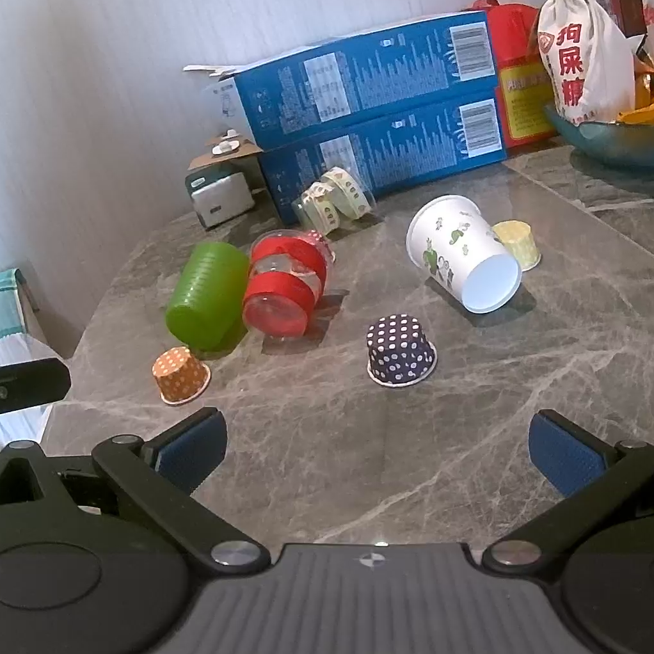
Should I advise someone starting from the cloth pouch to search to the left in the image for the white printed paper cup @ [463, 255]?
yes

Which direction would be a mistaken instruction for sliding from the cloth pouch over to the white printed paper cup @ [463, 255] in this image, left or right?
right

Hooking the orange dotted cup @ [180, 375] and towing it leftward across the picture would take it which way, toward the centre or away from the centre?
away from the centre

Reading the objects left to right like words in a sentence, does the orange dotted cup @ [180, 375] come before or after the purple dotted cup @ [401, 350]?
before

